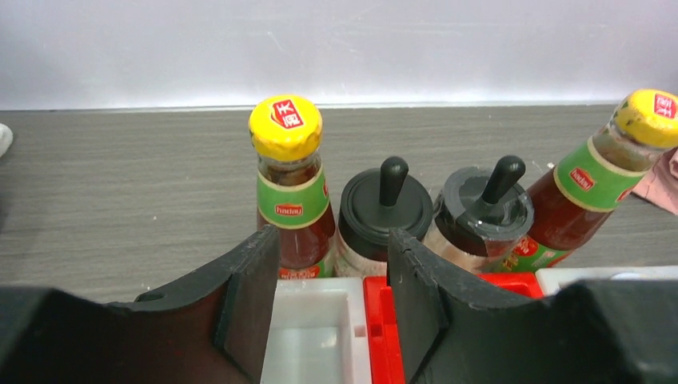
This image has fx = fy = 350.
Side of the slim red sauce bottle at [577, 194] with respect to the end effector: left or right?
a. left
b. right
b
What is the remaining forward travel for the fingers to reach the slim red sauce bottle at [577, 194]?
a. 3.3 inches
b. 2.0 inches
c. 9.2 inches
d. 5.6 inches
b
